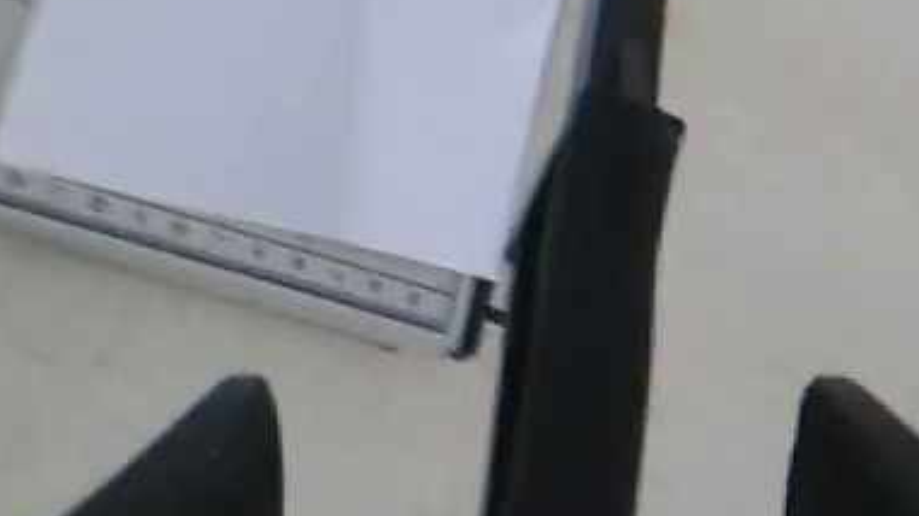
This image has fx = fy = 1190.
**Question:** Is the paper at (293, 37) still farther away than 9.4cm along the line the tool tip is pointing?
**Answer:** yes

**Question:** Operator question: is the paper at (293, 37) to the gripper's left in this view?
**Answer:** yes

